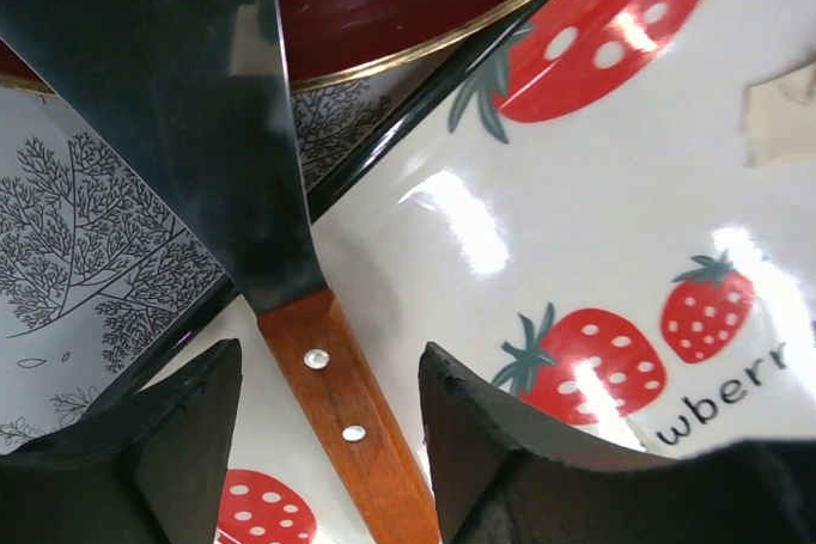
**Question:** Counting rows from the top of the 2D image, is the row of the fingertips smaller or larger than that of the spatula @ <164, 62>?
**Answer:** larger

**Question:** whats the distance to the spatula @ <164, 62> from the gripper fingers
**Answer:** 3 inches

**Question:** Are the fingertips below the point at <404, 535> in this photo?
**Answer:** no

